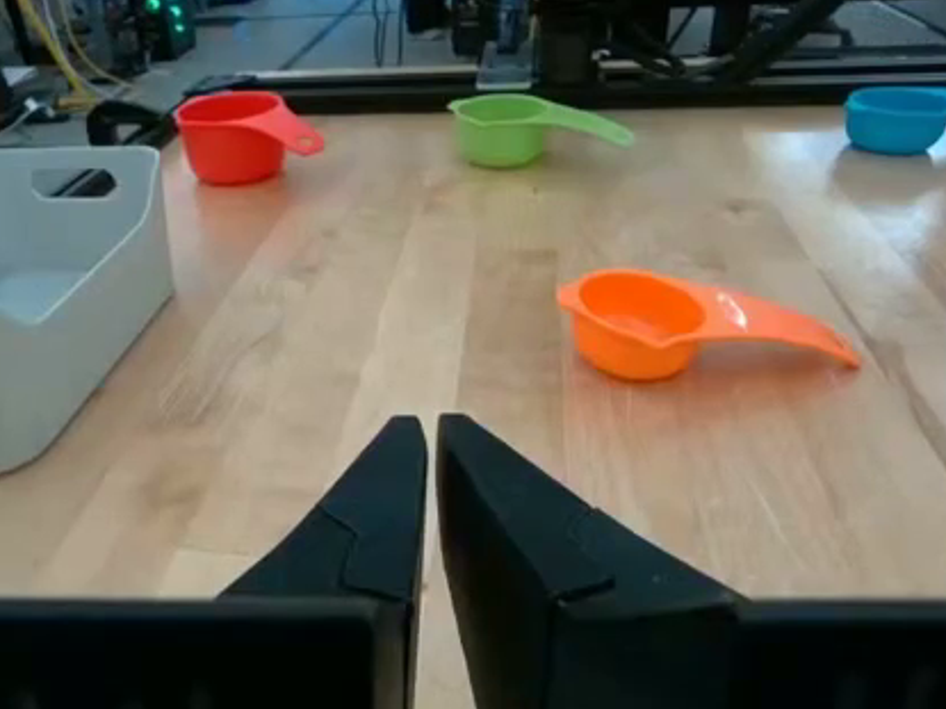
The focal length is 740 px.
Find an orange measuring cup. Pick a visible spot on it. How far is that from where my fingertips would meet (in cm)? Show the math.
Where the fingertips would meet: pixel (434, 460), depth: about 11.0 cm
Orange measuring cup: pixel (646, 315), depth: about 34.9 cm
Ahead = object depth - fingertip depth = 34.9 - 11.0 = 23.9 cm
Right of the fingertips: about 12.2 cm
Down from the fingertips: about -2.6 cm
Distance = sqrt(ahead^2 + right^2 + down^2) = sqrt(23.9^2 + 12.2^2 + (-2.6)^2) = 27.0 cm
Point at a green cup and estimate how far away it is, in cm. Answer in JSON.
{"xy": [504, 119], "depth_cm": 54.3}
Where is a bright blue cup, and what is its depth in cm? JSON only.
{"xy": [899, 117], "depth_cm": 51.0}
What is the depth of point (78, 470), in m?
0.314
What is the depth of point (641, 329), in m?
0.344
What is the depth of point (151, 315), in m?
0.416
